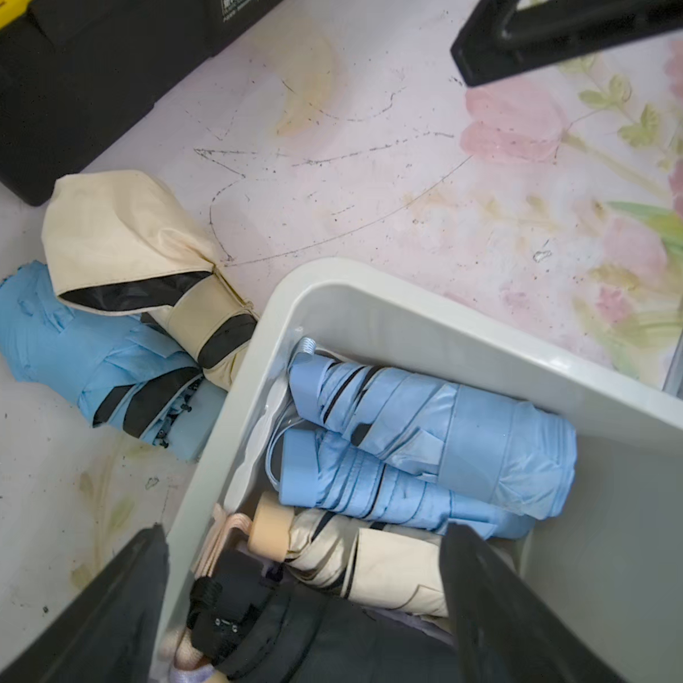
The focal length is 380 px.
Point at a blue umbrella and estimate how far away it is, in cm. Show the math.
Location: (477, 442)
Edges: (413, 475), (446, 381)
Size in pixels = sqrt((446 - 413)^2 + (475 - 381)^2) = 100 px
Real size: about 5.5 cm
Distance = focal length * real size / size in pixels = 380 * 5.5 / 100 = 20.9 cm
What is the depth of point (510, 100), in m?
0.368
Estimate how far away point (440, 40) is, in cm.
37.6
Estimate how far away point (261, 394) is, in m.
0.155
